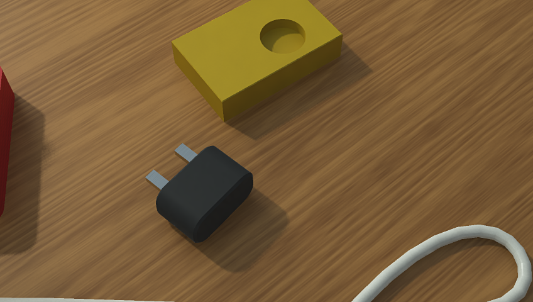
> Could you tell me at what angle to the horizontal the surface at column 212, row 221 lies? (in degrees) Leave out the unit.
90
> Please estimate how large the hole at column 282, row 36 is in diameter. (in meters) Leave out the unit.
0.027
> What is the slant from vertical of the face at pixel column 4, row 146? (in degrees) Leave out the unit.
0
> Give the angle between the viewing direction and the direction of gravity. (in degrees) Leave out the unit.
33
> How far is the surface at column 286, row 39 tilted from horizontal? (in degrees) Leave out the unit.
0
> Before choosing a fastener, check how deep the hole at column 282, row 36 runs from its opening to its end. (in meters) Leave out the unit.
0.008
